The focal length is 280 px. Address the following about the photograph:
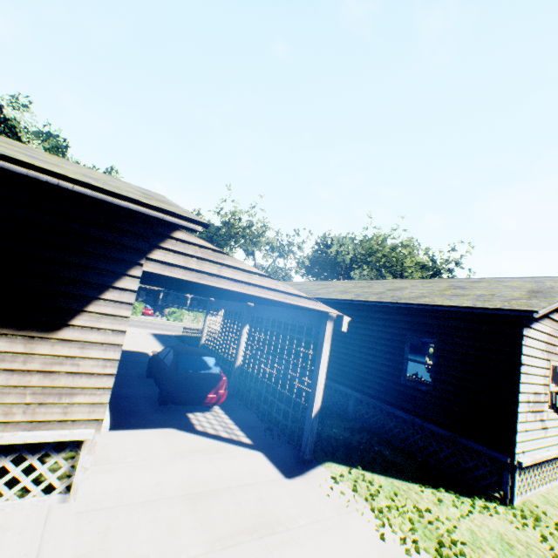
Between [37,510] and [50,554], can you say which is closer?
[50,554]

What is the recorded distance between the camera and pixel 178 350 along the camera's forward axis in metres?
9.74

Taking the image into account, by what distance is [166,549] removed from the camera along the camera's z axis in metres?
3.77

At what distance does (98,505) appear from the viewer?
14.1ft

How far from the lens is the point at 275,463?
653cm

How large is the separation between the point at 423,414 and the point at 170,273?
27.7 feet

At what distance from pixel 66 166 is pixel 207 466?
6662mm

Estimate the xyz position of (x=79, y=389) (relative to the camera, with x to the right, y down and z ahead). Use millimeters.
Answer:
(-3093, 1713, 4332)

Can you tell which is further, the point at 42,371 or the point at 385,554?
the point at 385,554

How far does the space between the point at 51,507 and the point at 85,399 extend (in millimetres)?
1529

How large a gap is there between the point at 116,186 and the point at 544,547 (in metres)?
10.4

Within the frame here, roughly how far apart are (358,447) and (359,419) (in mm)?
2845

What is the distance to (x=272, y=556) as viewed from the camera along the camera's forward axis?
3975 millimetres

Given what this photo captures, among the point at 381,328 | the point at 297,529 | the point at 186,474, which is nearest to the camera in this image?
the point at 297,529

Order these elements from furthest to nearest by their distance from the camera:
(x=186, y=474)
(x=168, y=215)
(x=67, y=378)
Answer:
(x=186, y=474)
(x=67, y=378)
(x=168, y=215)

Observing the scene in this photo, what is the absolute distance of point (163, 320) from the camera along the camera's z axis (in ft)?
125

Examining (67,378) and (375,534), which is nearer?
(67,378)

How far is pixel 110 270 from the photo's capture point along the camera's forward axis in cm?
457

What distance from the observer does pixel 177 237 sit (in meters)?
5.14

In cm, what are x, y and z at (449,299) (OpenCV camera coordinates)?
(499, 60, 817)

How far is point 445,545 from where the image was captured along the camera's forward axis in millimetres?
4871

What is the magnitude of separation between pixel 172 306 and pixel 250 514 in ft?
165

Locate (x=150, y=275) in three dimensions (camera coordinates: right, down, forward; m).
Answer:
(-2.74, -0.07, 5.95)
